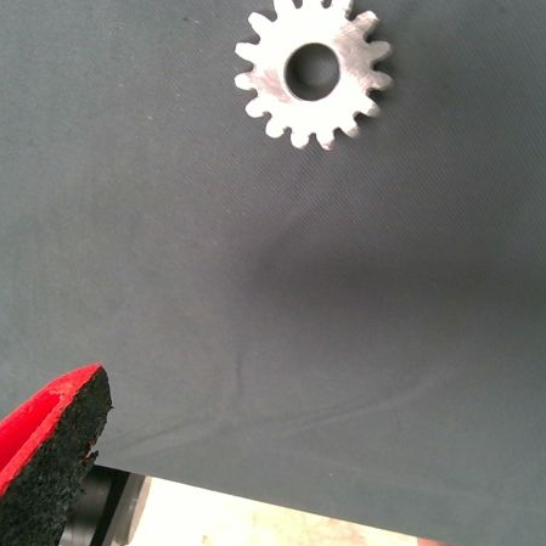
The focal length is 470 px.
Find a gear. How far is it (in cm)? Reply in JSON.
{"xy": [308, 24], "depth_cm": 12.0}
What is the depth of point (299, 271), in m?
0.186
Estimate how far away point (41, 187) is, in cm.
17.4
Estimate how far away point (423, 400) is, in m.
0.216
